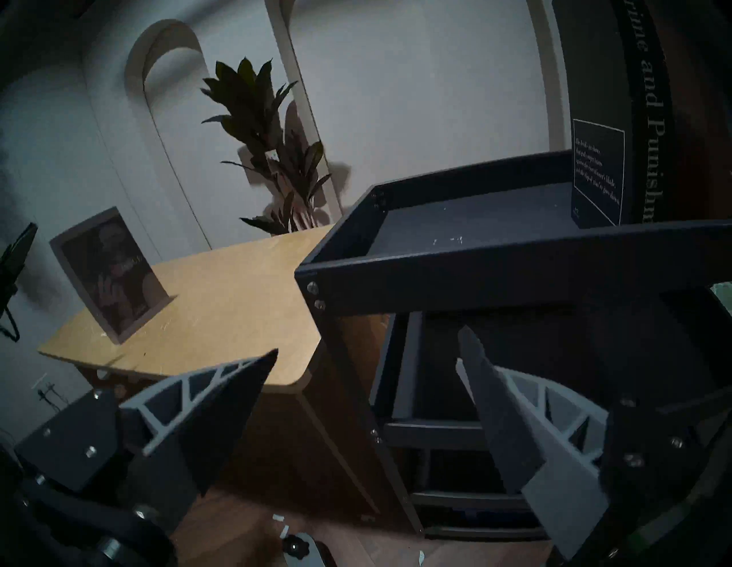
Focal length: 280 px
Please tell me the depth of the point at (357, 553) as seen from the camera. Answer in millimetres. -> The point at (357, 553) sits about 695 mm away.
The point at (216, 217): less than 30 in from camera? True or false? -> False.
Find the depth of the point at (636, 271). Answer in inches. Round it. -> Roughly 7 in.
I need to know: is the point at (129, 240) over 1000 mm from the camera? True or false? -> False.
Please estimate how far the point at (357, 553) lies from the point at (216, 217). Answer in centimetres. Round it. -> I'd say 234 cm.
